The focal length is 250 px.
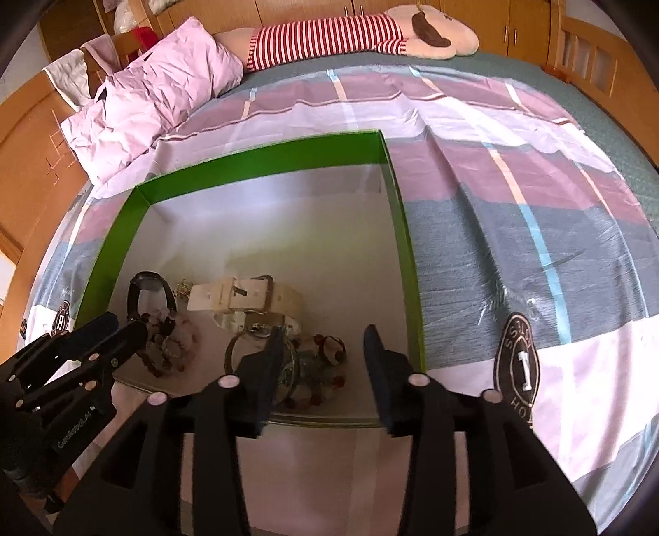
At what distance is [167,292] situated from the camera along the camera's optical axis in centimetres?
20.8

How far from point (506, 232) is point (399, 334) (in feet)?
0.48

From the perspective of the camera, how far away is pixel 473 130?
0.945 feet

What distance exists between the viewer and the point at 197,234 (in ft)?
0.85

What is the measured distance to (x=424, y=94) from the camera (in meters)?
0.36

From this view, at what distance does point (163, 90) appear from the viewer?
424mm

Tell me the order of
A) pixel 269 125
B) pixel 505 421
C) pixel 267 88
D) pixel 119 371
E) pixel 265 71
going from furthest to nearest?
pixel 265 71
pixel 267 88
pixel 269 125
pixel 119 371
pixel 505 421

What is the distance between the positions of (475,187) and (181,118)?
665 mm

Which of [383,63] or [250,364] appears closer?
[250,364]

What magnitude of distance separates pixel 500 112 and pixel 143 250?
1.972 feet

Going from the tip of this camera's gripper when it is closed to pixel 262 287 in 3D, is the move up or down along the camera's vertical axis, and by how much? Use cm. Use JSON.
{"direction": "up", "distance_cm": 2.6}

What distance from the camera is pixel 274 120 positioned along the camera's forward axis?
382mm

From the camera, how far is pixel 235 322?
0.18 metres

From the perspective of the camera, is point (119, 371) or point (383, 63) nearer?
point (119, 371)

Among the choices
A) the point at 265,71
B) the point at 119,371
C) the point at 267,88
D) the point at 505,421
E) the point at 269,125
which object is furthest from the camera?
the point at 265,71

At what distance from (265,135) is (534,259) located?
395mm

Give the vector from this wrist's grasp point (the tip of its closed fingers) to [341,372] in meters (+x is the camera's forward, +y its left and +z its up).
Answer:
(0.033, -0.010, -0.033)

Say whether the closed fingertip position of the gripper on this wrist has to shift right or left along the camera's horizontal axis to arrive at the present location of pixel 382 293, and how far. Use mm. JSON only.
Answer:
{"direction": "right", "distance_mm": 42}

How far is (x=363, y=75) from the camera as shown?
0.45 m

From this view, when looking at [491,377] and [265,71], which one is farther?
[265,71]

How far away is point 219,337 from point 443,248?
0.672 ft

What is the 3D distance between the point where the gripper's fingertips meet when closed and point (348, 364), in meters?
0.05

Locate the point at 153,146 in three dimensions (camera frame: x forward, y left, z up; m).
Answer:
(0.473, 0.430, 0.307)

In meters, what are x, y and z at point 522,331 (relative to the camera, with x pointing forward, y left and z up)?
(0.127, -0.131, -0.041)

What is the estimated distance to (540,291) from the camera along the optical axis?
0.16 m

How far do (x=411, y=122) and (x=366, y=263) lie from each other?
24.5cm

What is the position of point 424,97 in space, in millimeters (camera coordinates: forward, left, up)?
(355, -178, 308)
